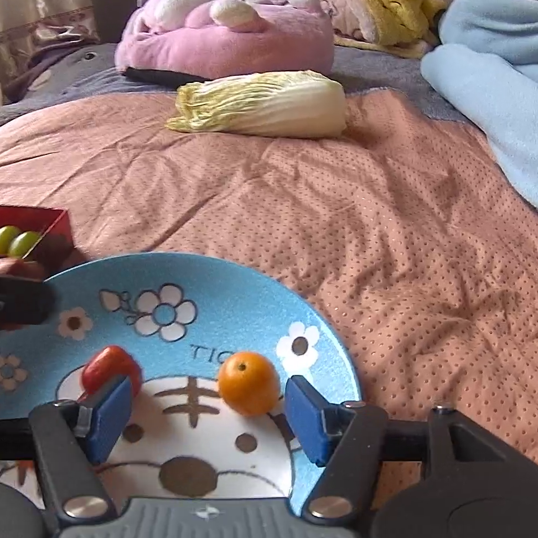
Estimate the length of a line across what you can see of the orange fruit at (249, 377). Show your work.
Actual size: about 3.1 cm
Edges: (249, 351), (249, 417)
Size in pixels = 417 - 351 = 66 px
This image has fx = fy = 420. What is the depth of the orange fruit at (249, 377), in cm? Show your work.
Distance from the camera = focal length * actual size / size in pixels = 420 * 3.1 / 66 = 19.7 cm
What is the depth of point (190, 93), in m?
0.46
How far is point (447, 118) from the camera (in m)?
0.50
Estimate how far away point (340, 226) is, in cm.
29.7
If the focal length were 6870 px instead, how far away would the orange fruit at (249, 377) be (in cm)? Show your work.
Distance from the camera = focal length * actual size / size in pixels = 6870 * 3.1 / 66 = 322.7 cm
